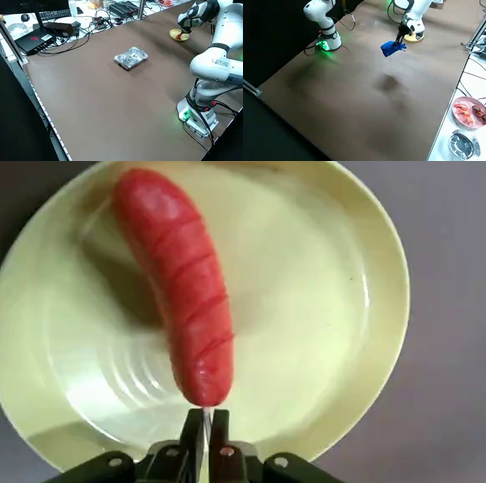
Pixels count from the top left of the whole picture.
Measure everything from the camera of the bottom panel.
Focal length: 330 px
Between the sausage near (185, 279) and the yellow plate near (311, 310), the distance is 7.9 cm.
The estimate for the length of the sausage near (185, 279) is 8.9 cm.
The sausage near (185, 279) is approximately 2.6 cm in width.
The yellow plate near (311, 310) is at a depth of 16.6 cm.
